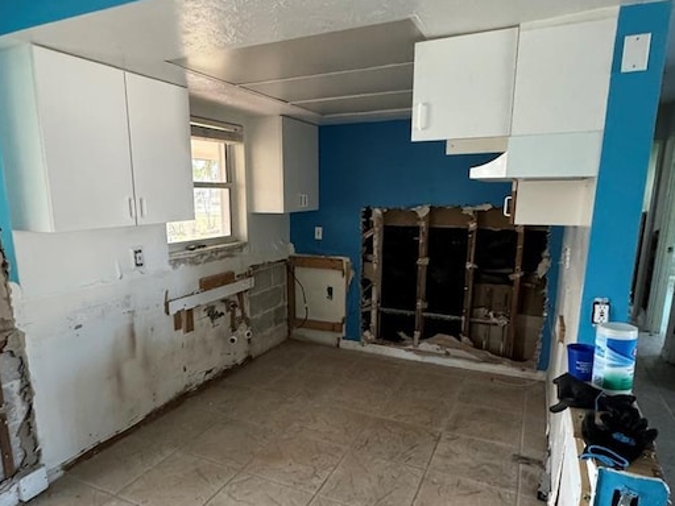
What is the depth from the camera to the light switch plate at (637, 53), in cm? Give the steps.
Edge pixels: (637, 34), (633, 73)
Actual size across the view ≈ 13.5 cm
Size in pixels = √((637 - 633)² + (73 - 34)²) = 39 px
Focal length ≈ 450 px
Distance from the camera = focal length × actual size / size in pixels = 450 × 13.5 / 39 = 155.8 cm
